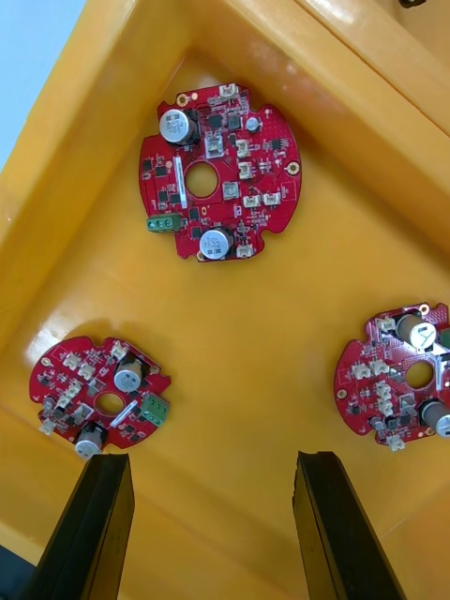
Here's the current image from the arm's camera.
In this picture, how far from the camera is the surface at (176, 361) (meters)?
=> Looks like 0.243 m.
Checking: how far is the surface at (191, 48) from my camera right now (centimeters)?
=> 19.1 cm from the camera.
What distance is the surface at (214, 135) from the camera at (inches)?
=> Around 7.7 in.
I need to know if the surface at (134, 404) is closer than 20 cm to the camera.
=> no
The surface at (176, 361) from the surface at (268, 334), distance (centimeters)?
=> About 6.3 cm.
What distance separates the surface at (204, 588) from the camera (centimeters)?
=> 25.4 cm or so.
